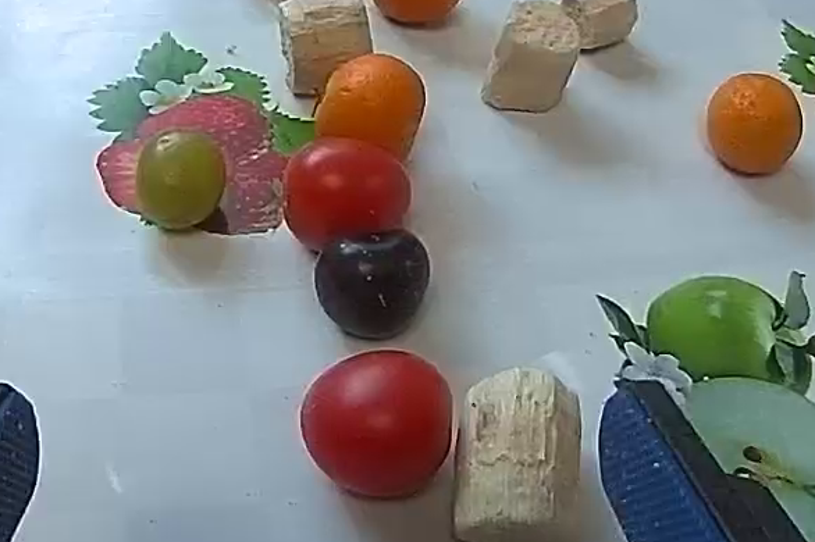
The green grape-like fruit located at <177, 170> less wide than 1 cm? Format: JSON
=> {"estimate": false}
the red tomato located at <377, 414>, width
(Unit: centimetres) Format: JSON
=> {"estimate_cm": 3.2}
Which object lies further away from the lens, the red tomato located at <377, 414> or the green grape-like fruit located at <177, 170>? Format: JSON
=> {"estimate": "green grape-like fruit"}
